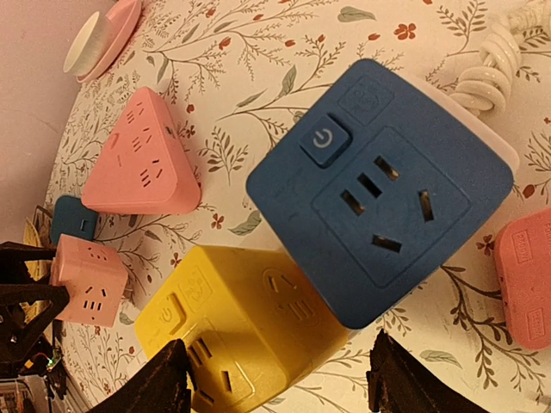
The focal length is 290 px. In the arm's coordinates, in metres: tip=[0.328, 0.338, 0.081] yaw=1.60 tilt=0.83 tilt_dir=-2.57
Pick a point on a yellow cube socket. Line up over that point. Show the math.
Yellow cube socket: at (256, 329)
Where the gripper would land: (280, 355)
Gap right in the image ~ 0.000 m
Gap up in the image ~ 0.012 m
Image right, in the arm's axes = (cos(yaw), sin(yaw)) = (cos(1.60), sin(1.60)) = (-0.029, 1.000)
Image up, in the arm's axes = (-sin(yaw), cos(yaw)) = (-1.000, -0.029)
Move = gap right * image right + gap up * image up = 0.000 * (-0.029, 1.000) + 0.012 * (-1.000, -0.029) = (-0.012, 0.000) m
Target = tip + move = (0.328, 0.338) + (-0.012, 0.000) = (0.316, 0.338) m
Length of the move = sqrt((-0.012)**2 + 0.000**2) = 0.012 m
Lined up before moving (within 0.02 m)? 0.012 < 0.02, so yes
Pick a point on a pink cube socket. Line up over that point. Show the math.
Pink cube socket: at (90, 268)
Where the gripper would land: (280, 355)
Gap right in the image ~ -0.174 m
Gap up in the image ~ 0.030 m
Image right, in the arm's axes = (cos(yaw), sin(yaw)) = (cos(1.60), sin(1.60)) = (-0.029, 1.000)
Image up, in the arm's axes = (-sin(yaw), cos(yaw)) = (-1.000, -0.029)
Move = gap right * image right + gap up * image up = -0.174 * (-0.029, 1.000) + 0.030 * (-1.000, -0.029) = (-0.025, -0.175) m
Target = tip + move = (0.328, 0.338) + (-0.025, -0.175) = (0.303, 0.163) m
Length of the move = sqrt((-0.025)**2 + (-0.175)**2) = 0.177 m
Lined up before moving (within 0.02 m)? 0.177 >= 0.02, so no
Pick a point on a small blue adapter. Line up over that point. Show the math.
Small blue adapter: at (387, 175)
Where the gripper would land: (280, 355)
Gap right in the image ~ 0.043 m
Gap up in the image ~ 0.052 m
Image right, in the arm's axes = (cos(yaw), sin(yaw)) = (cos(1.60), sin(1.60)) = (-0.029, 1.000)
Image up, in the arm's axes = (-sin(yaw), cos(yaw)) = (-1.000, -0.029)
Move = gap right * image right + gap up * image up = 0.043 * (-0.029, 1.000) + 0.052 * (-1.000, -0.029) = (-0.053, 0.041) m
Target = tip + move = (0.328, 0.338) + (-0.053, 0.041) = (0.275, 0.379) m
Length of the move = sqrt((-0.053)**2 + 0.041**2) = 0.067 m
Lined up before moving (within 0.02 m)? 0.067 >= 0.02, so no
